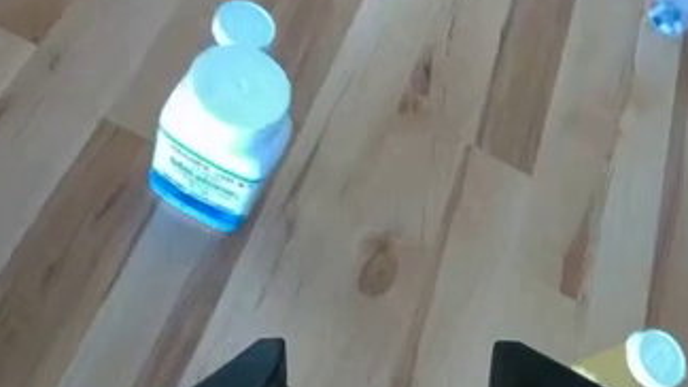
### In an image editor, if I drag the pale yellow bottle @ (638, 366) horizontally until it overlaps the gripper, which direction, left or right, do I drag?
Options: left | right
left

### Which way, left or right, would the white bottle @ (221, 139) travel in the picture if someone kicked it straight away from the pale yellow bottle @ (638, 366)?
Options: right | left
left

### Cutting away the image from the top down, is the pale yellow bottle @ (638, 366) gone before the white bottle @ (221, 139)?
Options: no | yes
no

